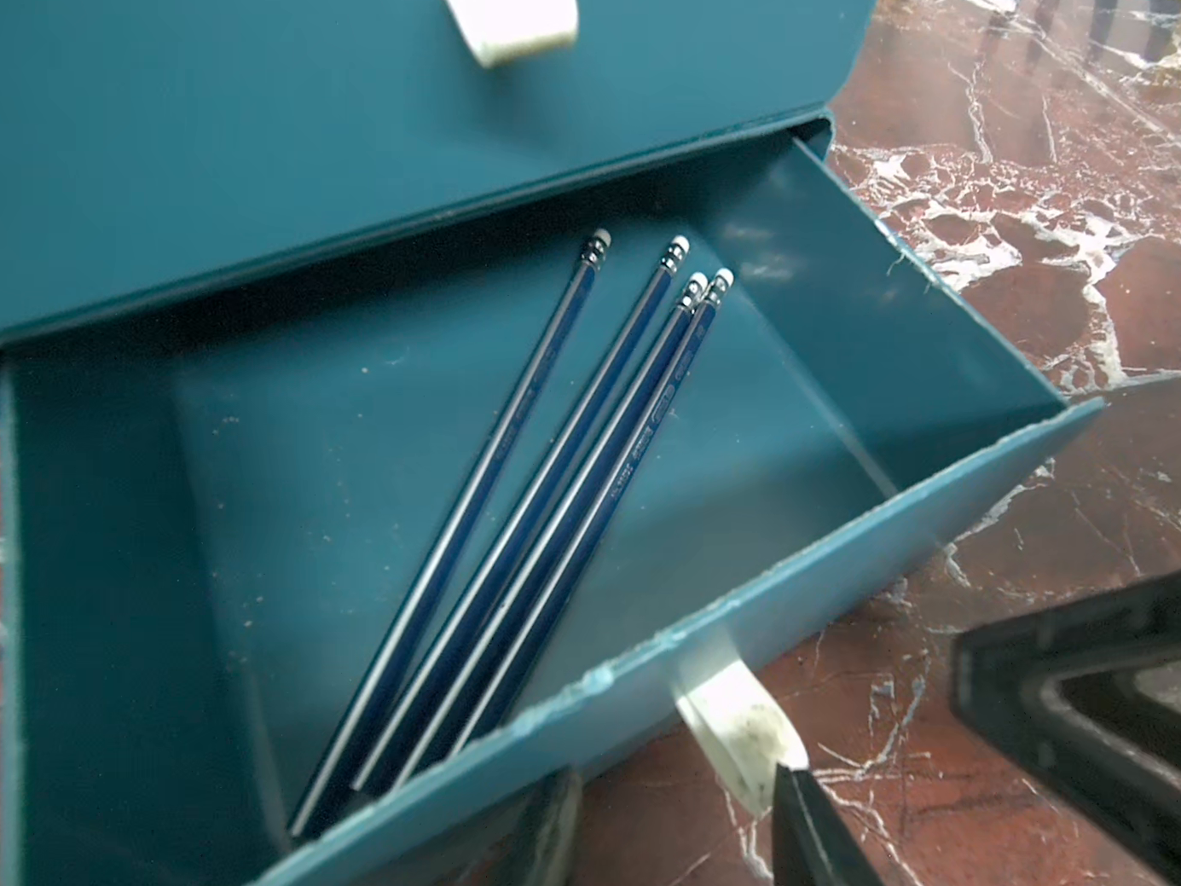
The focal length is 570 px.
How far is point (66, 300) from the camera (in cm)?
8.9
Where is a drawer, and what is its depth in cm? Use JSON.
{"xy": [246, 437], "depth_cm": 16.1}
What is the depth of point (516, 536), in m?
0.156
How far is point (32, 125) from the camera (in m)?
0.073
